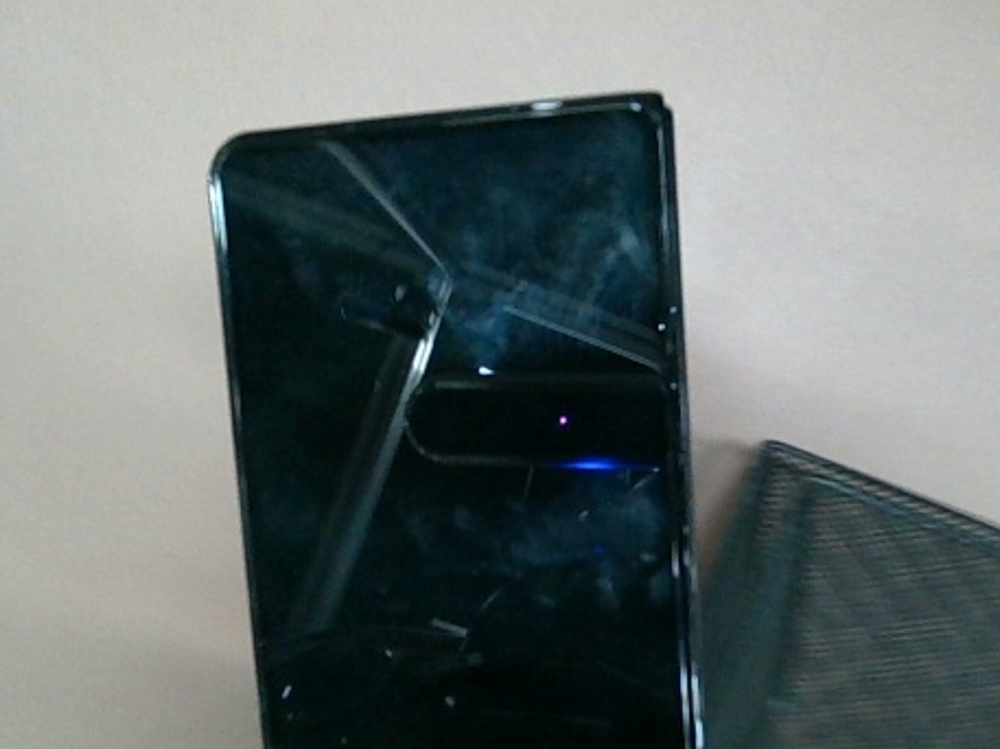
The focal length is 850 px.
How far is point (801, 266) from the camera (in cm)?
30.7
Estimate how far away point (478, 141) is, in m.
0.118
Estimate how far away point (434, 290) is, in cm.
12.1
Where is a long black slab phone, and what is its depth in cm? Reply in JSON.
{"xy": [458, 598], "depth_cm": 12.5}
